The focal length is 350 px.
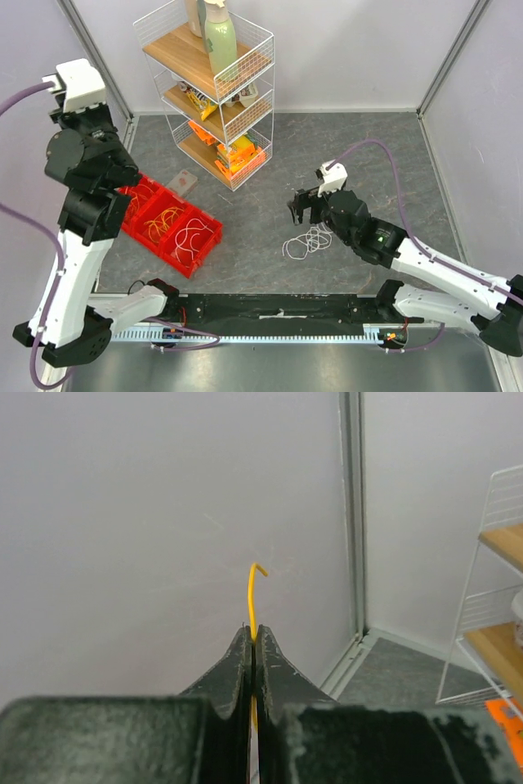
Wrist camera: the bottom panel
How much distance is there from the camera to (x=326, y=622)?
77.1 centimetres

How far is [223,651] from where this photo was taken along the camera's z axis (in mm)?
529

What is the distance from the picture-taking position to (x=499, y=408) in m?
0.478

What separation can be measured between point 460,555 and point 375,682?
0.307m

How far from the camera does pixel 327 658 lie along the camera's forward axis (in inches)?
32.43

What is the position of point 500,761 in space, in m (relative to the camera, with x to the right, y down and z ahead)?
(0.021, 0.015, 0.030)

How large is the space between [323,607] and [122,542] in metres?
0.479

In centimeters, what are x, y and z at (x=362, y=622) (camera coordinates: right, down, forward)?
(24.7, 8.3, 87.0)

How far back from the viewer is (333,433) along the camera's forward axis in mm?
589

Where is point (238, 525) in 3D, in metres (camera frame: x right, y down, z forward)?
(-0.031, -0.084, 0.478)

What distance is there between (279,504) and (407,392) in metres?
0.262

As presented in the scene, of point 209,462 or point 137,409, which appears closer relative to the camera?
point 137,409

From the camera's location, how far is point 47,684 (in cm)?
33.5

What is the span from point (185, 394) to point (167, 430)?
43mm

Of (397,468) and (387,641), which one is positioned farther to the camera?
(387,641)

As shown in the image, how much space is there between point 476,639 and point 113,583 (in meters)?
0.470

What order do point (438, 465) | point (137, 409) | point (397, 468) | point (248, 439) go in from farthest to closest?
point (397, 468) > point (438, 465) > point (248, 439) > point (137, 409)

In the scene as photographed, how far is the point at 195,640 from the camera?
1.568 ft

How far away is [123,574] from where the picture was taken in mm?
366

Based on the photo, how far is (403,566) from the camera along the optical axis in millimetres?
718

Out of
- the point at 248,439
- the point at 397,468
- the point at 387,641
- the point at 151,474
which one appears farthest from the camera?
the point at 387,641

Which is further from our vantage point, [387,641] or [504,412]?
[387,641]

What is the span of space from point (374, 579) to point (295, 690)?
74.8cm
